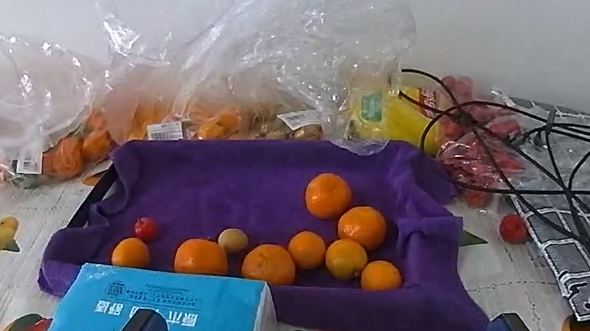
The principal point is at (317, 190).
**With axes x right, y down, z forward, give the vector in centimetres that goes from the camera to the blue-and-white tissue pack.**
(-6.6, 7.8, 26.4)

